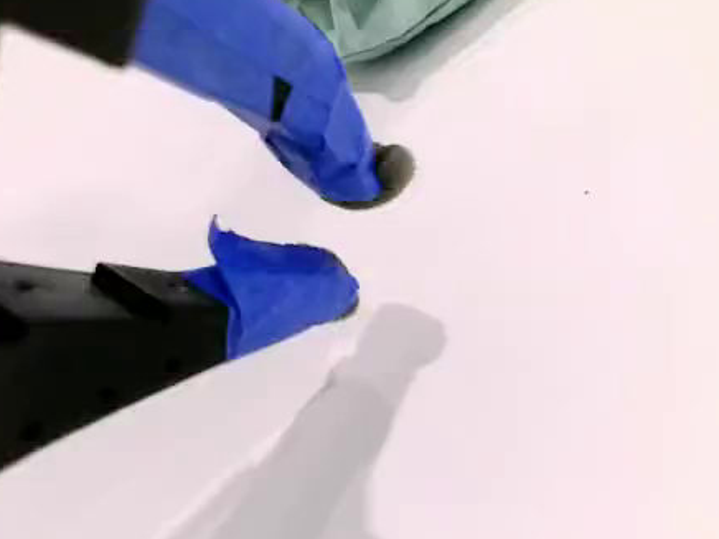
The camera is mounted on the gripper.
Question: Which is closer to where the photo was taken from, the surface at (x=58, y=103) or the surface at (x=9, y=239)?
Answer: The surface at (x=9, y=239)

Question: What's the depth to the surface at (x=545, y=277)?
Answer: 155 mm

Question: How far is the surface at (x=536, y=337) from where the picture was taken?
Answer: 145 mm

